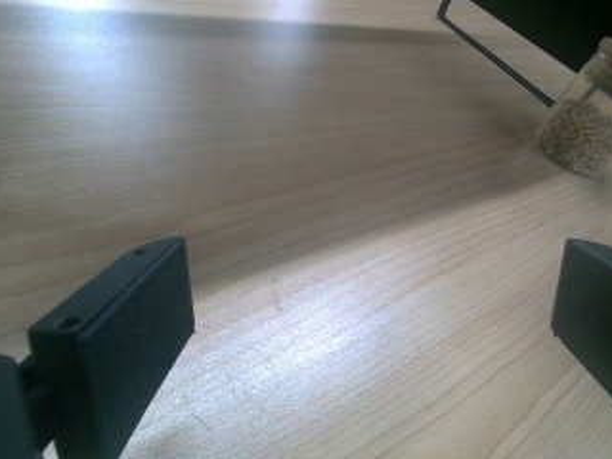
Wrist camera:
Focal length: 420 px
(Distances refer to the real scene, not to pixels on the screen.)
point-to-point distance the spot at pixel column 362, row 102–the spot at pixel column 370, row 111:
9 millimeters
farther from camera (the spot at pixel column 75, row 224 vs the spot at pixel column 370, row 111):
the spot at pixel column 370, row 111
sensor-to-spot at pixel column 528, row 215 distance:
191 millimeters
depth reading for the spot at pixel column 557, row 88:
336 millimeters
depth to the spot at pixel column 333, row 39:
278 millimeters
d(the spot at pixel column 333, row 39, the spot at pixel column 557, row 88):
204 millimeters
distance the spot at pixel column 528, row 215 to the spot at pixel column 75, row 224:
186 millimeters
